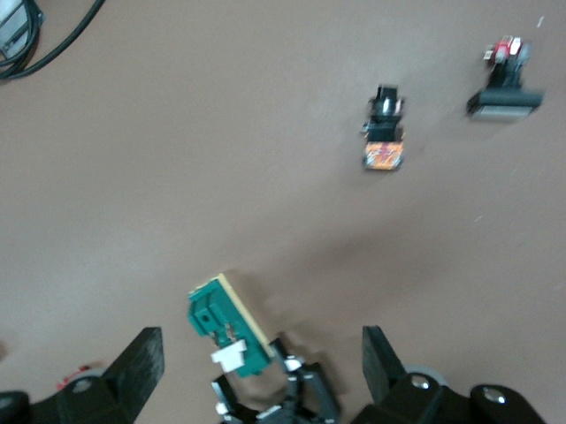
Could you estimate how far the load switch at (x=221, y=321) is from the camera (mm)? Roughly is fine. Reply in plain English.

The load switch at (x=221, y=321) lies at roughly 373 mm from the camera.

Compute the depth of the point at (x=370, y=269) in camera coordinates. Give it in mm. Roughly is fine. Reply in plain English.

The point at (x=370, y=269) has a depth from the camera of 375 mm.

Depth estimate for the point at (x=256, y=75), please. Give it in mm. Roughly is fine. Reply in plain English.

In this image, the depth of the point at (x=256, y=75) is roughly 362 mm.

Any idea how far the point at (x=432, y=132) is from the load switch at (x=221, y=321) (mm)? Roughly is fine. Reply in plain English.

Straight-line distance, the point at (x=432, y=132) to the load switch at (x=221, y=321): 295 mm.

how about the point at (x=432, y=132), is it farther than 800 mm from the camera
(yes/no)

no

